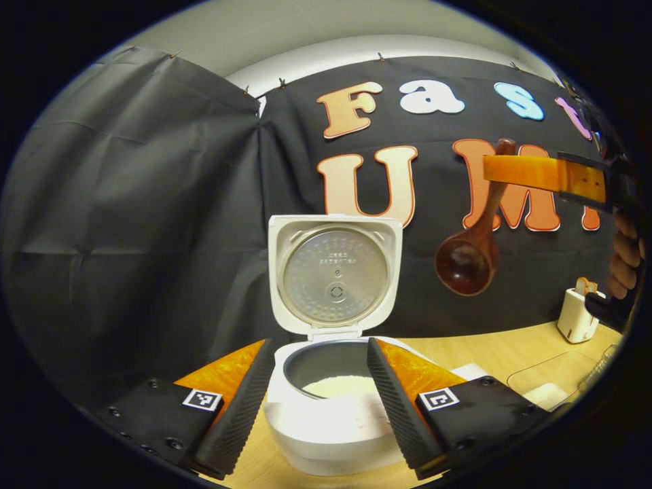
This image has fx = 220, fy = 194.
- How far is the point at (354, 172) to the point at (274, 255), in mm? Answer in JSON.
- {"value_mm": 477}
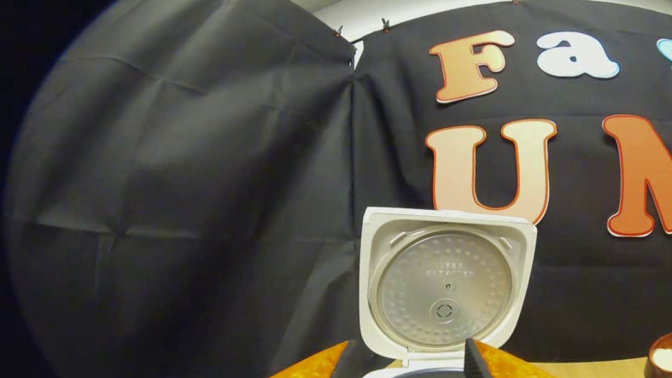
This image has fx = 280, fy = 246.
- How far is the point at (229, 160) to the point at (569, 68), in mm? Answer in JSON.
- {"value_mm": 913}
